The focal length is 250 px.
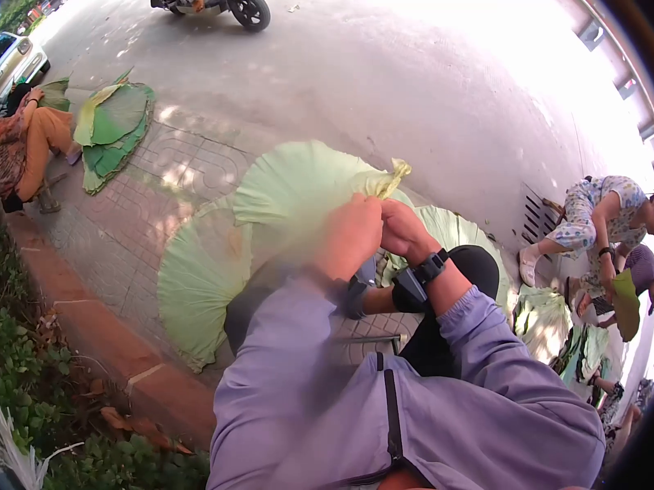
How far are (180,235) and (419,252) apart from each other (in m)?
0.826

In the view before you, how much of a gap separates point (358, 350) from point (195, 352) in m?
0.601

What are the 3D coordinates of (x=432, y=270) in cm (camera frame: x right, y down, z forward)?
(17.6, 4.1, 39.0)

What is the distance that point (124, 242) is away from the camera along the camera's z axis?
81.1 cm

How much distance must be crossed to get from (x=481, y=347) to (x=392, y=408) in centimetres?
16.4

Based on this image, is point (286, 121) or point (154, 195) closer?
point (154, 195)

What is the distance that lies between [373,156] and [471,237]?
0.535 metres

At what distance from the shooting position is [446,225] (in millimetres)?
902

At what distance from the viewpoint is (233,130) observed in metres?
0.929

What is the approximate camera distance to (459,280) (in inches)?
15.33

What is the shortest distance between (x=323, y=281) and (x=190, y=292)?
69.4 centimetres

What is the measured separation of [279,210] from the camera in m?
0.900

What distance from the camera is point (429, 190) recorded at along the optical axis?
107.1 cm

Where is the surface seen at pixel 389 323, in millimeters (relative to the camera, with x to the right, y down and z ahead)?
(235, 287, 882)

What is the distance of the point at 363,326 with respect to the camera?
2.879 feet

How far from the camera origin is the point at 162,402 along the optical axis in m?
0.512

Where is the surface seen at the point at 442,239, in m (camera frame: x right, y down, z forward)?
(0.431, -0.020, 0.864)

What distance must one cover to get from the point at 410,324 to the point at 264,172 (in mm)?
800

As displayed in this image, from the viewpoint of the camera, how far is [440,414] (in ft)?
0.745
